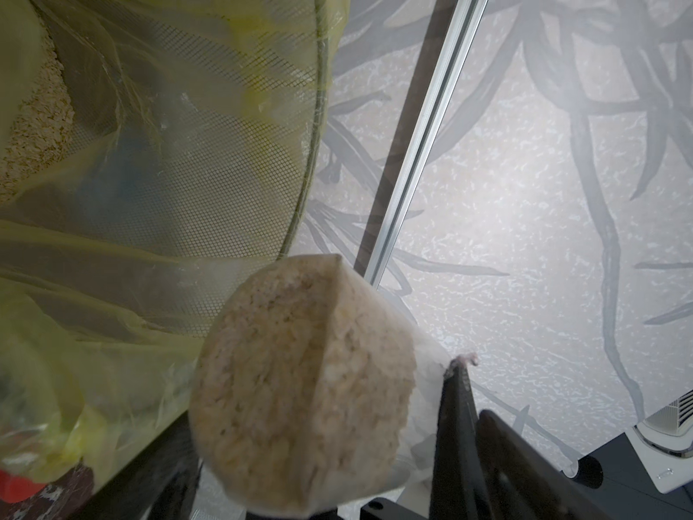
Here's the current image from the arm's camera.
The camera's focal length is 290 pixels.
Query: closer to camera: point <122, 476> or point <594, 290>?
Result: point <122, 476>
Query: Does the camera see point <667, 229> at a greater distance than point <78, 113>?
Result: Yes.
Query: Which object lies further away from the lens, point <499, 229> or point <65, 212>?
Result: point <499, 229>
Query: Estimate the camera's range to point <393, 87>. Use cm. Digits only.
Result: 38.6
